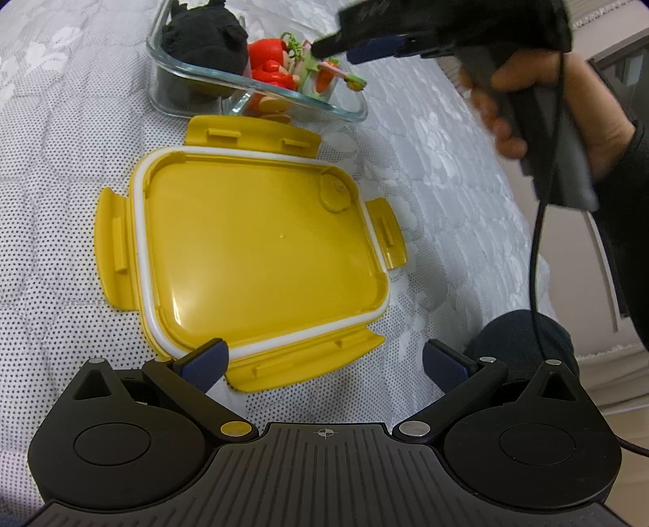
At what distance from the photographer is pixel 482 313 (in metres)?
0.370

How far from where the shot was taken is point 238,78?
0.536 ft

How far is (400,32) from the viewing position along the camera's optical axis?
0.460 feet

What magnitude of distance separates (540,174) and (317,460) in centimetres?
17.8

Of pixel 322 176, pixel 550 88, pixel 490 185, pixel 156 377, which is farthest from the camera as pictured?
pixel 490 185

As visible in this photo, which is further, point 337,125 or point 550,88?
point 337,125

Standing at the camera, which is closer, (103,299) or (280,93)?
(103,299)

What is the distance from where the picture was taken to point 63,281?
0.366ft

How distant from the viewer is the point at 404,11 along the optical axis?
121 mm

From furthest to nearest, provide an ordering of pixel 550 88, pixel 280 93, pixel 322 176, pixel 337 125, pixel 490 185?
1. pixel 490 185
2. pixel 337 125
3. pixel 322 176
4. pixel 280 93
5. pixel 550 88

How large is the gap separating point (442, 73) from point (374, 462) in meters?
1.079

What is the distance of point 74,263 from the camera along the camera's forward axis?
118 millimetres

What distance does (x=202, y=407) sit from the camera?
69mm

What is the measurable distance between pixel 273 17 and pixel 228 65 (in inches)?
10.60

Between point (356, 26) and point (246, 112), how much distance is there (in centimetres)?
10.5

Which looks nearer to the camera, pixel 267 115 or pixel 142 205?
pixel 142 205

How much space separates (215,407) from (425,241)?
0.302 metres

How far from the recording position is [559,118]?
0.361ft

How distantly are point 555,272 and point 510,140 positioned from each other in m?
1.321

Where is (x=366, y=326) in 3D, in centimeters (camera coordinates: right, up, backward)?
(3.3, -4.6, -23.1)

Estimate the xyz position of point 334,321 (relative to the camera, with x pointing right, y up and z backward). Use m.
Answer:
(0.006, -0.036, -0.201)

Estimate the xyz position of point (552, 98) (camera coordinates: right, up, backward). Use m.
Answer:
(0.122, 0.090, -0.109)

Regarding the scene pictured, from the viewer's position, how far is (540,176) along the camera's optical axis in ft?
0.452
